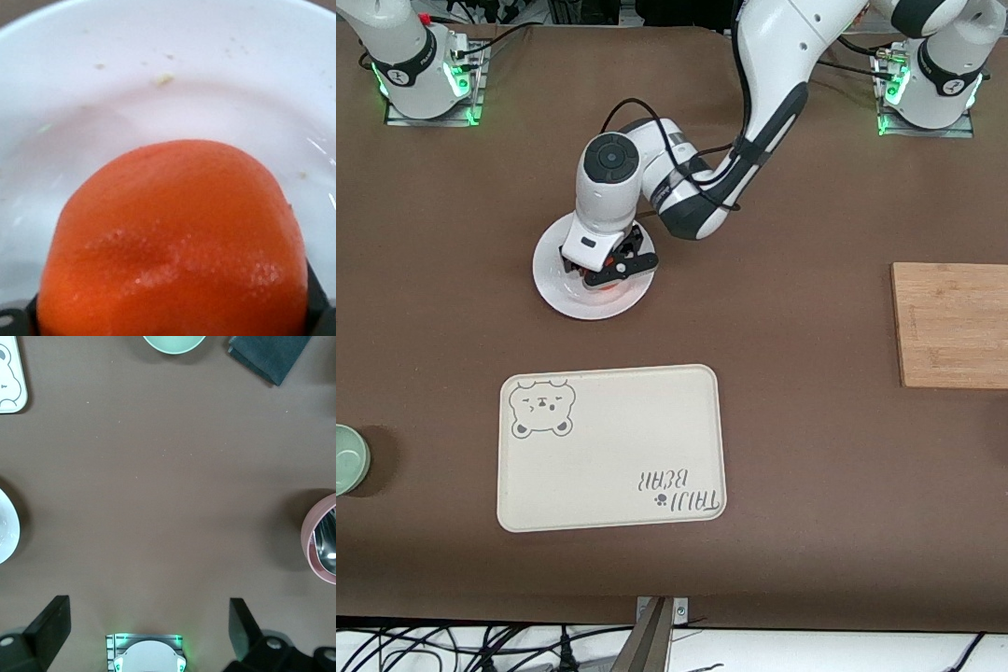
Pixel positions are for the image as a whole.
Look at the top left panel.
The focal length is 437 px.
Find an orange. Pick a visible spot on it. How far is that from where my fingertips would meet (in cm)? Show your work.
Where the fingertips would meet: at (187, 269), depth: about 16.4 cm
Orange: at (178, 252), depth: about 10.1 cm
Ahead = object depth - fingertip depth = 10.1 - 16.4 = -6.3 cm
Right of the fingertips: about 0.2 cm
Down from the fingertips: about -2.8 cm
Total distance = sqrt(ahead^2 + right^2 + down^2) = sqrt((-6.3)^2 + 0.2^2 + (-2.8)^2) = 6.9 cm
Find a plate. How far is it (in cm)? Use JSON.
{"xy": [222, 54], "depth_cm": 14.9}
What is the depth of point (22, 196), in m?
0.159
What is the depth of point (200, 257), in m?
0.101
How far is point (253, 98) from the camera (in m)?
0.161
